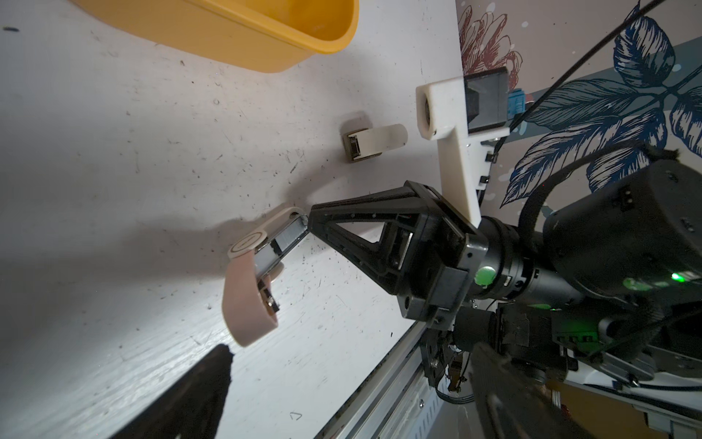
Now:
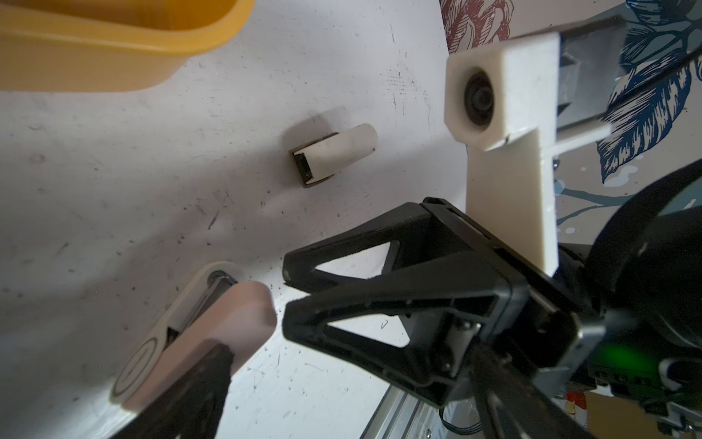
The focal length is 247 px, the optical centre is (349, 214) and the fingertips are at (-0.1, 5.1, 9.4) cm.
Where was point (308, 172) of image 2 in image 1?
[356, 150]
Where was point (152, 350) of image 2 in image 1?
[256, 238]
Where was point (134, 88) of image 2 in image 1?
[267, 71]
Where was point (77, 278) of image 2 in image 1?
[223, 177]
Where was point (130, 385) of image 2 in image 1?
[240, 250]
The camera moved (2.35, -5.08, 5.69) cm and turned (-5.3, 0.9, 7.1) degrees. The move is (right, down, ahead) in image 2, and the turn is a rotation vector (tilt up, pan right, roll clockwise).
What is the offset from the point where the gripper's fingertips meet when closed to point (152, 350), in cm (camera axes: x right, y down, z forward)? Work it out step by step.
Match in image 1: (256, 238)
Lens distortion: small
Corrected for the turn = (256, 238) rotated by (5.3, -0.9, -7.1) degrees = (254, 227)
Parallax in y = 227 - 350 = -123 px
Pixels from centre = 227 - 214 = 13 px
Depth = (focal length · move down - pixels from centre · move ahead) / parallax = (247 · (-5.08) - 13 · 5.69) / (-123) = (-1254.76 - 73.97) / (-123) = -1328.73 / (-123) = 10.8 cm
Right of the camera ≈ -8.7 cm
Down from the camera ≈ 5.6 cm
Offset = (right, down, depth) - fingertips = (-8.7, 5.6, 10.8) - (-0.1, 5.1, 9.4) = (-8.6, 0.5, 1.4) cm
Is that point where the fingertips would close? no
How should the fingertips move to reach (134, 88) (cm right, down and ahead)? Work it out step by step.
Match in image 1: (267, 71)
Lens distortion: small
Corrected for the turn = (267, 71) rotated by (5.3, -0.9, -7.1) degrees = (238, 50)
Parallax in x = 238 - 134 = 104 px
Pixels from centre = 238 - 349 = -111 px
Depth = (focal length · move right - pixels from centre · move ahead) / parallax = (247 · 2.35 - (-111) · 5.69) / 104 = (580.45 - (-631.59)) / 104 = 1212.04 / 104 = 11.7 cm
Right of the camera ≈ -10.2 cm
Down from the camera ≈ -5.5 cm
Offset = (right, down, depth) - fingertips = (-10.2, -5.5, 11.7) - (-0.1, 5.1, 9.4) = (-10.1, -10.6, 2.3) cm
Is that point where the fingertips would close? no
